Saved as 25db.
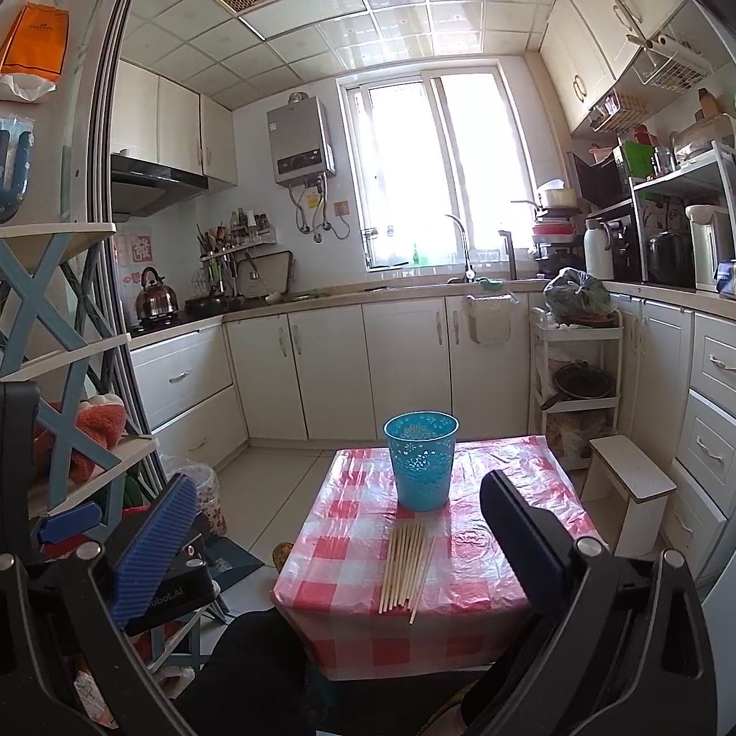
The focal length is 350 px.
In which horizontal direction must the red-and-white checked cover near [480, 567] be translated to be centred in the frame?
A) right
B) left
B

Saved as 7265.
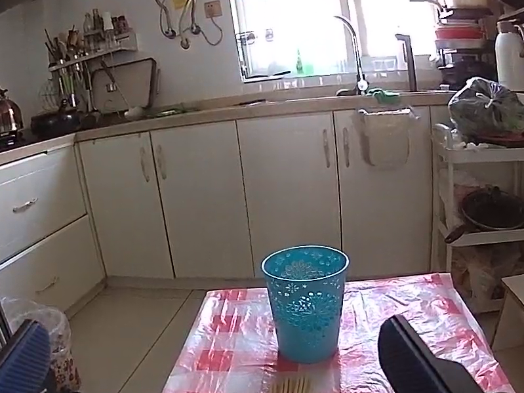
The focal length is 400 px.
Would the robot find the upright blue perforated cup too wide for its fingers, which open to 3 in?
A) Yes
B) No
A

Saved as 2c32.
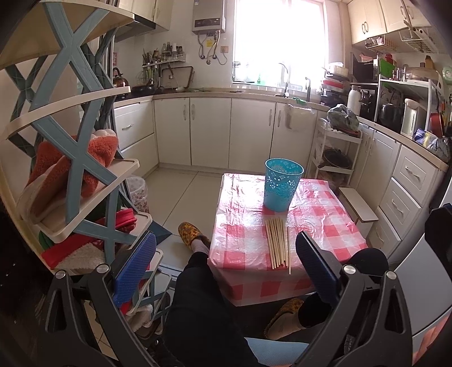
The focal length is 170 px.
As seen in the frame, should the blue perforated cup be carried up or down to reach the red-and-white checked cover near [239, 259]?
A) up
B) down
B

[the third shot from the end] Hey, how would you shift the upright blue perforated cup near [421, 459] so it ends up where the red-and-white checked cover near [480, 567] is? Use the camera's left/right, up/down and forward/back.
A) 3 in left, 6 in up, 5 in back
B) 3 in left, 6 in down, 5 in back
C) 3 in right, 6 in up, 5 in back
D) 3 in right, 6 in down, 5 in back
D

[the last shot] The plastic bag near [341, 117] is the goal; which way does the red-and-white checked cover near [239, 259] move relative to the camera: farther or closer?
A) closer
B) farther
B

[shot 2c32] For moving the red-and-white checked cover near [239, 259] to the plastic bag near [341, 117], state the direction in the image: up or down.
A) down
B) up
B

